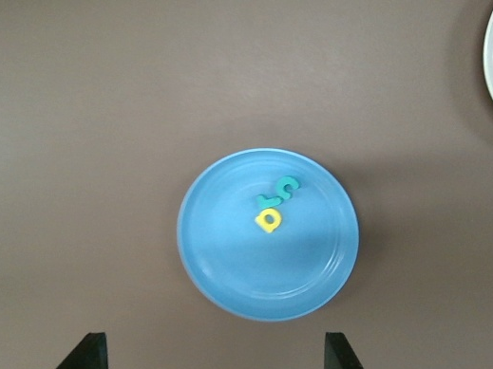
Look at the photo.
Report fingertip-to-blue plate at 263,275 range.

0.264 meters

